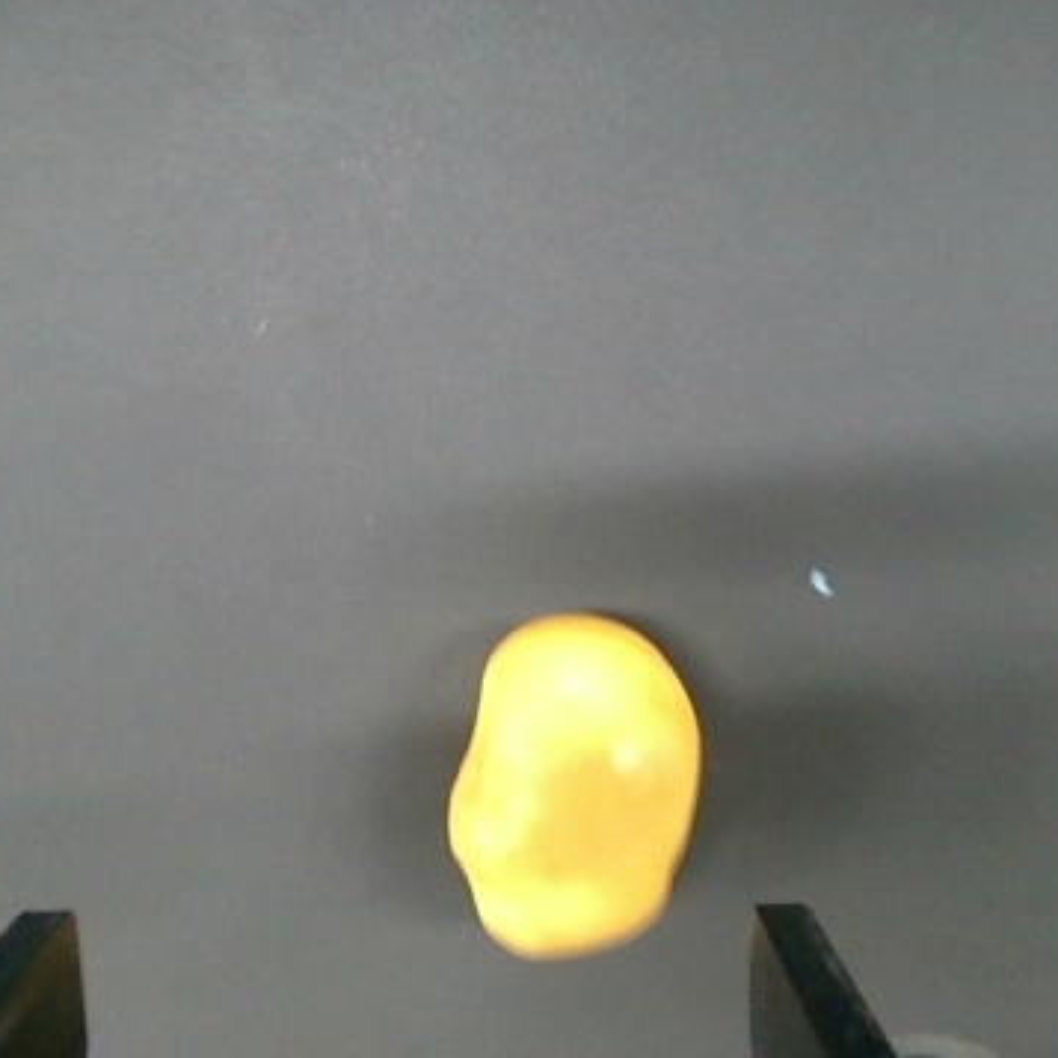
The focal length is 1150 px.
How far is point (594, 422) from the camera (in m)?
0.323
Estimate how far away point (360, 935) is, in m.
0.357
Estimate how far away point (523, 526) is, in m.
0.330
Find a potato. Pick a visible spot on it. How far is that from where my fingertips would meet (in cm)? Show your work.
Where the fingertips would meet: pixel (420, 983), depth ≈ 16.4 cm
Potato: pixel (573, 786), depth ≈ 29.5 cm
Ahead = object depth - fingertip depth = 29.5 - 16.4 = 13.1 cm
Right of the fingertips ≈ 3.1 cm
Down from the fingertips ≈ -0.1 cm
Total distance = sqrt(ahead^2 + right^2 + down^2) = sqrt(13.1^2 + 3.1^2 + (-0.1)^2) = 13.5 cm
